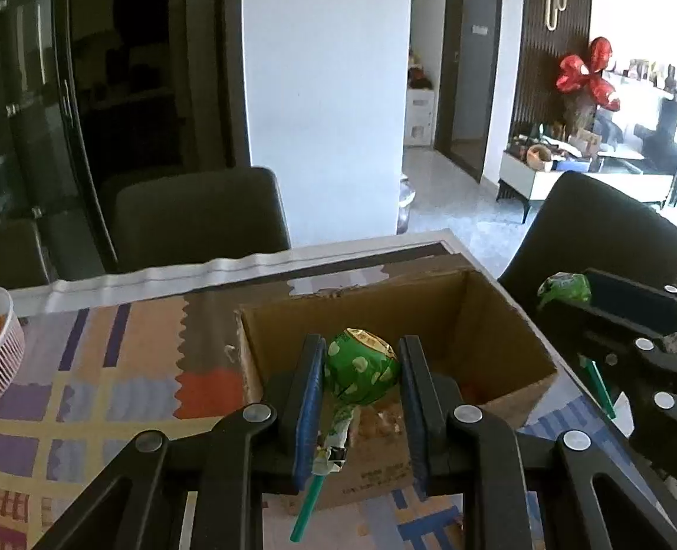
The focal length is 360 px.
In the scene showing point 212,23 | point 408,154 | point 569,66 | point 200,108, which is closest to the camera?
point 212,23

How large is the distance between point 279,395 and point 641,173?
336.7cm

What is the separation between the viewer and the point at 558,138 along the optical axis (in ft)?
6.87

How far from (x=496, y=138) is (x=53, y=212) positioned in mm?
2785

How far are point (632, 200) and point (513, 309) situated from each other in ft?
1.84

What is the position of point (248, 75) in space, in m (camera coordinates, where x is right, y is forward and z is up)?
(-0.315, 1.067, 0.669)

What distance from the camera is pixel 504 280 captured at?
2.796 feet

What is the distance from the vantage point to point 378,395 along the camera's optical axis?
109mm

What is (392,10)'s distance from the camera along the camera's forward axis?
1.01 metres

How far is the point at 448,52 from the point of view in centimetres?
281.0

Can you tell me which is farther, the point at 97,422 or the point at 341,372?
the point at 97,422

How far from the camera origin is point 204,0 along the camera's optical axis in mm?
965

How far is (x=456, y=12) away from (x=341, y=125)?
8.193 ft

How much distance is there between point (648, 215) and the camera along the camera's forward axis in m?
0.52

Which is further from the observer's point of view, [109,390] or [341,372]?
[109,390]

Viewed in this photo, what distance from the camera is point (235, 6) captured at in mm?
908

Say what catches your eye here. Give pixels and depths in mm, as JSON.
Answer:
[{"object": "open cardboard box", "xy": [502, 319], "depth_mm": 306}, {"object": "green lollipop", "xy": [360, 365], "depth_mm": 106}, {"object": "patterned cloth", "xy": [89, 384], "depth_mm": 390}]

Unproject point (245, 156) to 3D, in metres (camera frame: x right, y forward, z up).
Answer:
(-0.345, 1.240, 0.426)
